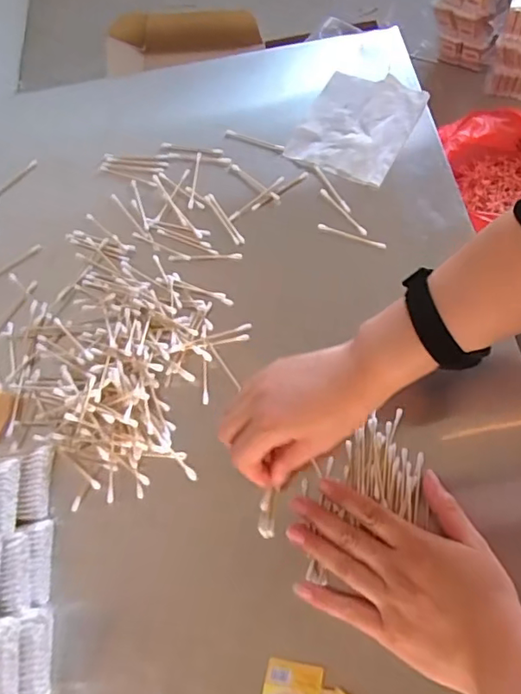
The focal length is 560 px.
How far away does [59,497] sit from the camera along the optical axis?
517 millimetres

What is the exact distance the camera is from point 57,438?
1.682ft

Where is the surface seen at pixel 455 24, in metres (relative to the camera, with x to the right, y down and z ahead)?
(0.405, -0.675, 1.009)

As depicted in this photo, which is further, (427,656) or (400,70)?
(400,70)

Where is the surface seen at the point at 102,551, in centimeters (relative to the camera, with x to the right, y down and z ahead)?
(-11.6, 14.9, 49.8)

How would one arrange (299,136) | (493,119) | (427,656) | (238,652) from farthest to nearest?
1. (493,119)
2. (299,136)
3. (238,652)
4. (427,656)

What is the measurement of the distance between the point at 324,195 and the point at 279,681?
40.3 centimetres

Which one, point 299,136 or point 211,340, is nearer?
point 211,340

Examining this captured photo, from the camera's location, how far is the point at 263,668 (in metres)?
0.447

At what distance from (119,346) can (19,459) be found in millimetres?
111

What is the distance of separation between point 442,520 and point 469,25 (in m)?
0.999

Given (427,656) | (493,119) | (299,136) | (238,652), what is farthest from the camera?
(493,119)

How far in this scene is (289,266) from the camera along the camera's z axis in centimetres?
53.9

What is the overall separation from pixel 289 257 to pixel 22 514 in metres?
0.297

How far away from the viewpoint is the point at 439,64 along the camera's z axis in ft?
3.604

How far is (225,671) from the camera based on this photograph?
0.452 m

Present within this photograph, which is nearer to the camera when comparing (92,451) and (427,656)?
(427,656)

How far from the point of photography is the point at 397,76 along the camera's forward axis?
0.578 meters

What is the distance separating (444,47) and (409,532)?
3.483 ft

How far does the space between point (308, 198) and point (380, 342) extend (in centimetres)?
21.8

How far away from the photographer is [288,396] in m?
0.416

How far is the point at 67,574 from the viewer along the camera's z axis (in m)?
0.504

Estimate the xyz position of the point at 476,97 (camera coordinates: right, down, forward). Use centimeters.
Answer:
(46.1, -53.4, 105.7)
